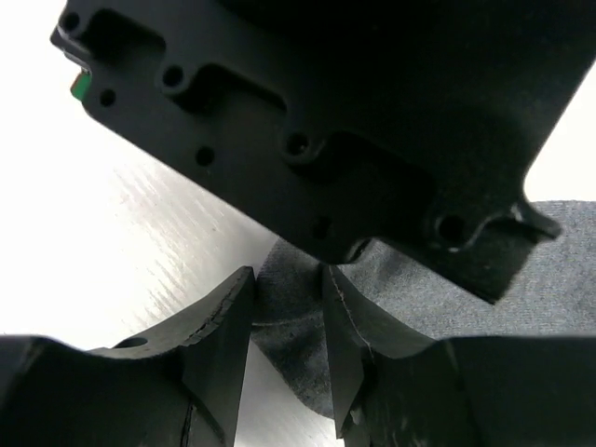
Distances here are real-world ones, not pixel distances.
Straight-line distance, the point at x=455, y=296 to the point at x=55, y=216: 17.0 cm.
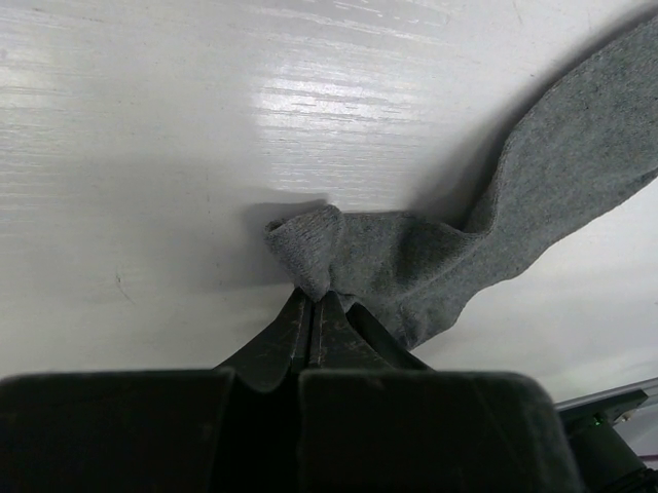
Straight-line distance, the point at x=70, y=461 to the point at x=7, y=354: 13.9 cm.
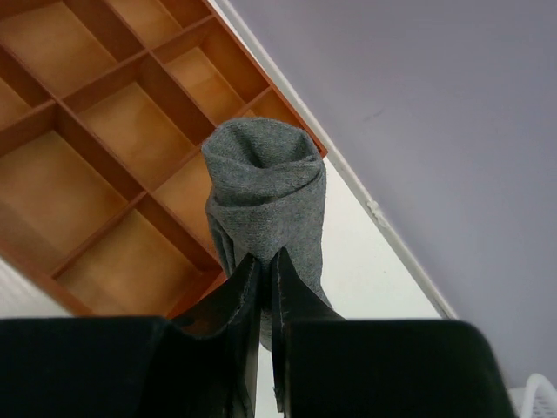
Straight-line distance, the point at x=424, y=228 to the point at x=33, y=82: 43.6 cm.
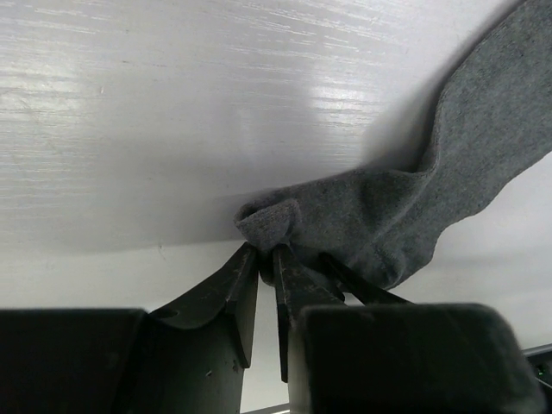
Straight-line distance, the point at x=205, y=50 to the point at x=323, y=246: 10.6 cm.
